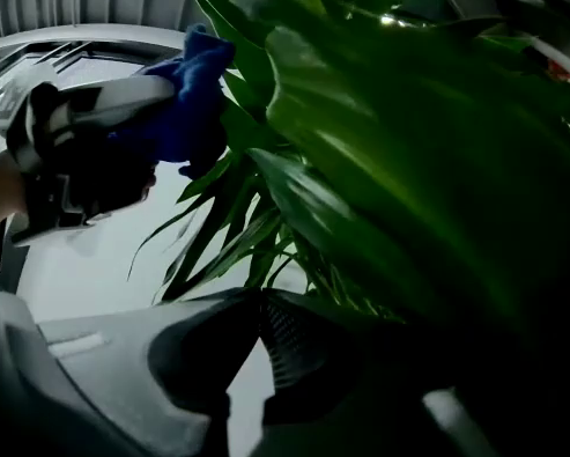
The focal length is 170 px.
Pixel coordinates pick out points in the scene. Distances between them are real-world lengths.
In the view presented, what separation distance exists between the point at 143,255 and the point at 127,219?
0.114 metres

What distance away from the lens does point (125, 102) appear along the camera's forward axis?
0.069m

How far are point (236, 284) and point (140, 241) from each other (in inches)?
11.07

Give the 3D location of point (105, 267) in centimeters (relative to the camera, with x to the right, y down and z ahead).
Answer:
(-42.9, 11.4, 30.0)

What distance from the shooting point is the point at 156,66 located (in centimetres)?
8.5

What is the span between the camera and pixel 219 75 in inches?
3.72

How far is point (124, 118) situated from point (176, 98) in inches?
1.79

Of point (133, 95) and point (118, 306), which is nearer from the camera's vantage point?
point (133, 95)

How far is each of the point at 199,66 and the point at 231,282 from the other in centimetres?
46.3

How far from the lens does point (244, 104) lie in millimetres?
265

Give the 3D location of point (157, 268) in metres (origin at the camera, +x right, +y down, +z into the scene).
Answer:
(-0.313, 0.111, 0.370)

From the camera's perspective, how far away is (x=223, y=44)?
0.086 m

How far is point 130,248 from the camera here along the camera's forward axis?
0.347 meters

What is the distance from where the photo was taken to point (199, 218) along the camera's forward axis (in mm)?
473

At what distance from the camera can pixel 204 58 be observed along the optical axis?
8.3 cm
